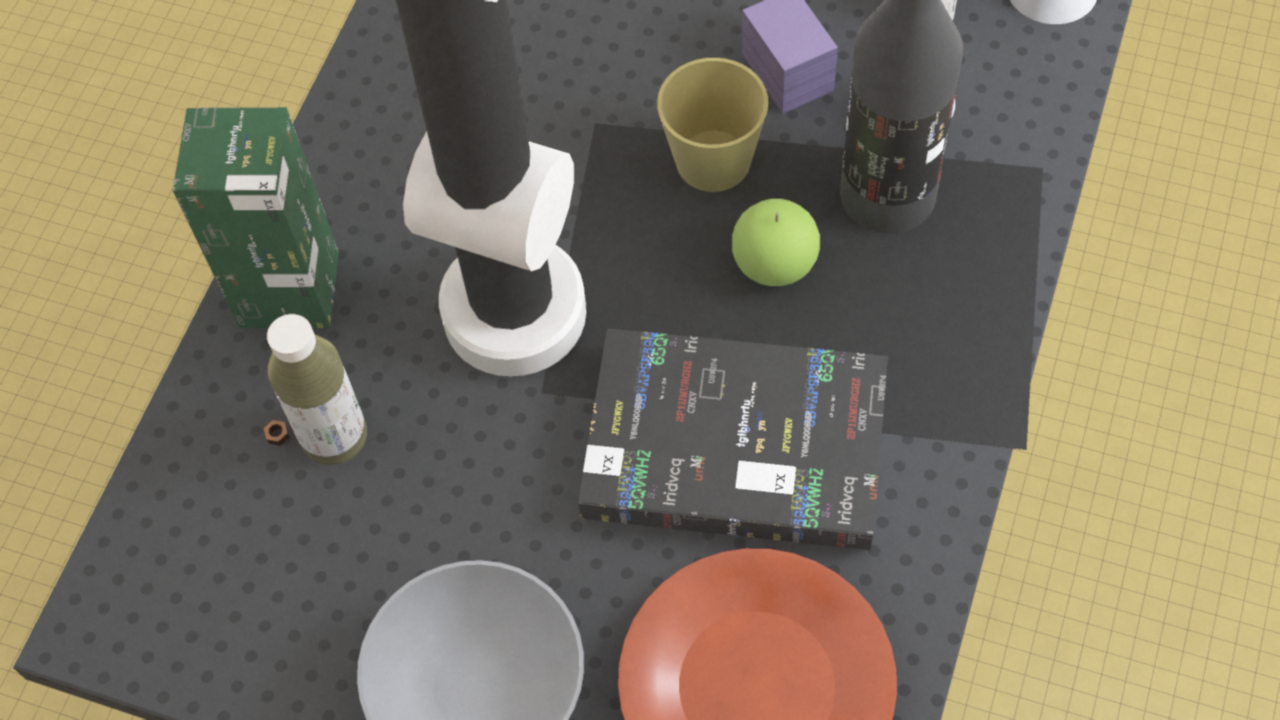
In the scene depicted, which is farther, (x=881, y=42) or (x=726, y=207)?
(x=726, y=207)

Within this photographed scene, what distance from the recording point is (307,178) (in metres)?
1.326

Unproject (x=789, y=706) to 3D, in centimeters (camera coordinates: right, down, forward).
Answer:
(10.2, 23.7, 123.9)

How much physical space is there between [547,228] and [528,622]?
0.275m

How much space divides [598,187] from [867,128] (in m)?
0.243

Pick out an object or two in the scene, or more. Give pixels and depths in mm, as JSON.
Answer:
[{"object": "box", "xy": [257, 214], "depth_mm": 1259}, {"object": "book", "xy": [736, 439], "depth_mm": 1310}]

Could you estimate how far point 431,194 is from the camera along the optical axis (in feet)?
3.992

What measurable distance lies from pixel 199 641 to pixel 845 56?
69.7cm

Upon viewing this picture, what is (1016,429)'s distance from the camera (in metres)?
1.335

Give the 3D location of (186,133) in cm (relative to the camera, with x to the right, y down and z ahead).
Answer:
(-31.5, -15.7, 125.6)

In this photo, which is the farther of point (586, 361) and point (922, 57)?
point (586, 361)

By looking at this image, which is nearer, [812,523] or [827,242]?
[812,523]

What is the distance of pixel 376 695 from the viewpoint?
1.228m

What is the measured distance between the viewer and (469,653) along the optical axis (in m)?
1.267

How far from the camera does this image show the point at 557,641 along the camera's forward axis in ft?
4.098

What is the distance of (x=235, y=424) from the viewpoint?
4.478ft

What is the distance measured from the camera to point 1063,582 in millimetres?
2270

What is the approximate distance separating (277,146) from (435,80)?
0.662 feet
